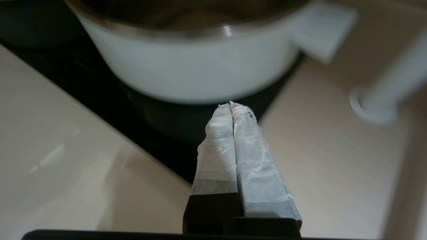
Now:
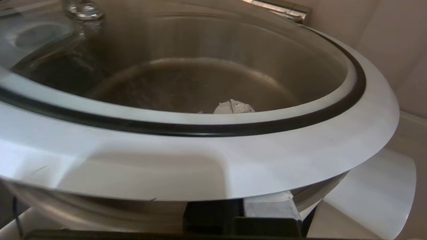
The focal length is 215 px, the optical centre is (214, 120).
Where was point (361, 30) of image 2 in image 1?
out of view
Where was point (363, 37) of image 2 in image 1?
out of view
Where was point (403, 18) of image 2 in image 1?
out of view
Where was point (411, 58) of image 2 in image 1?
out of view
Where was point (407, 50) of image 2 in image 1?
out of view
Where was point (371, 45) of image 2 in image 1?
out of view
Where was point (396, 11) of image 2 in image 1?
out of view
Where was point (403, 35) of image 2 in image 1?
out of view
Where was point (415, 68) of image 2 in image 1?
out of view
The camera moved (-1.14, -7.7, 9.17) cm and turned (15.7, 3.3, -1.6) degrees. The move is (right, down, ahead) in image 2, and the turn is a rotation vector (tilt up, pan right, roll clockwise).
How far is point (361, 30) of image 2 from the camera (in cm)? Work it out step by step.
Match in image 1: out of view, so can't triangulate
Estimated depth ≈ 27.7 cm
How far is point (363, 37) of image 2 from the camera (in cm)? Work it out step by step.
Match in image 1: out of view, so can't triangulate
Estimated depth ≈ 28.0 cm
